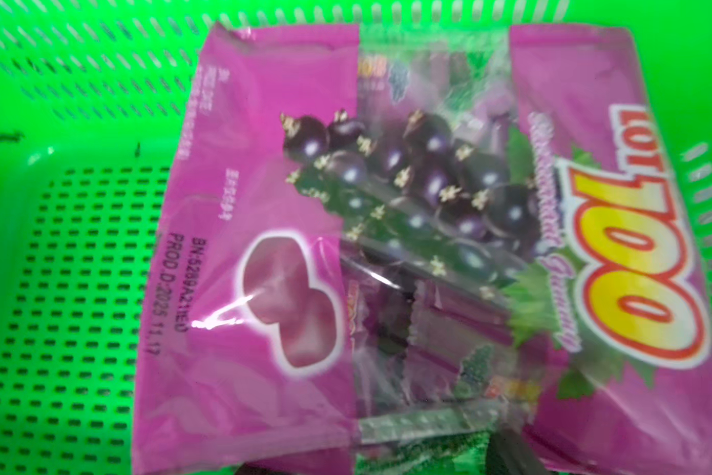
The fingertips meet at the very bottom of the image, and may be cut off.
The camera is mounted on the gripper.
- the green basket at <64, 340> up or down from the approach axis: down
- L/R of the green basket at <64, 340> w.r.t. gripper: left
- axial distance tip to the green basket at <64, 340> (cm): 7.6
